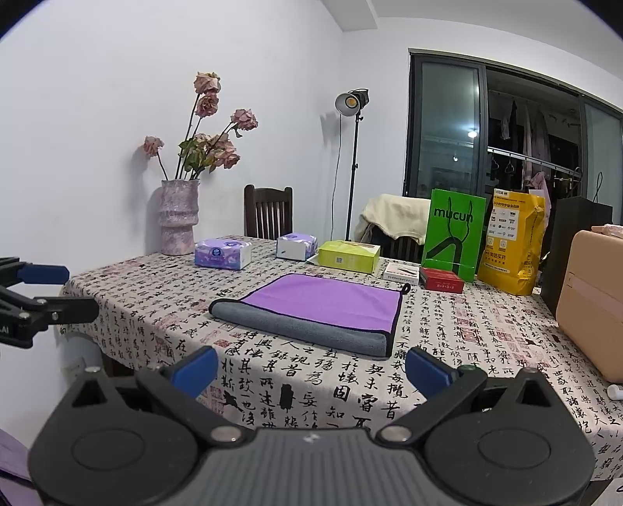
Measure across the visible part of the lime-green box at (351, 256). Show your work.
Real size ≈ 17.2 cm
Endpoints: (318, 252), (378, 260)
Size in the image = √((378 - 318)² + (260 - 252)²) = 61 px
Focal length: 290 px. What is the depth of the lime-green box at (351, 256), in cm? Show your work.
Distance = focal length · real size / size in the image = 290 · 17.2 / 61 = 81.8 cm
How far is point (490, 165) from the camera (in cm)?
250.6
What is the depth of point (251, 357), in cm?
36.4
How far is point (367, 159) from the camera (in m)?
2.153
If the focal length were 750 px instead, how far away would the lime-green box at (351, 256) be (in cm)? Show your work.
Distance = focal length · real size / size in the image = 750 · 17.2 / 61 = 211.5 cm
